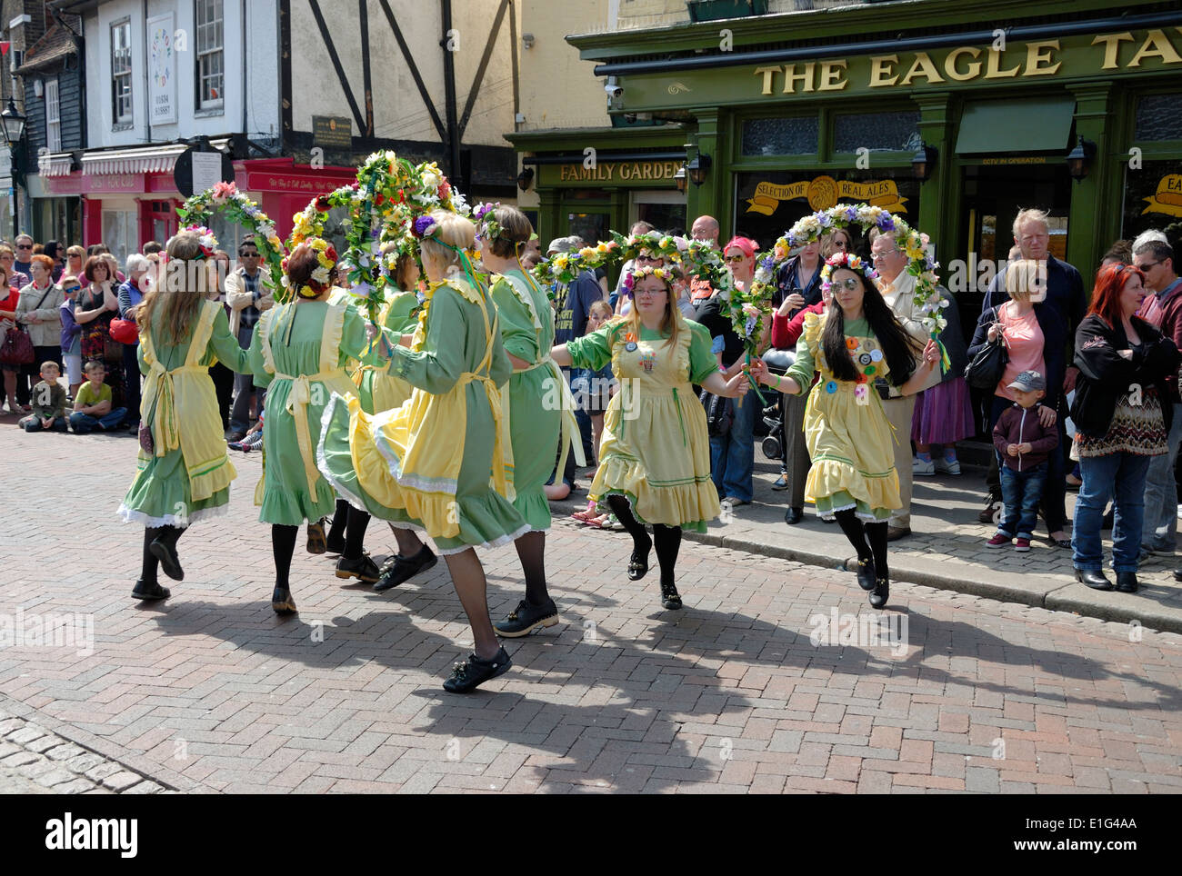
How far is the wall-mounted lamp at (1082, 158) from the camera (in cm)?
993.8
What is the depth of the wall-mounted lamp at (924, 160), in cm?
1098.4
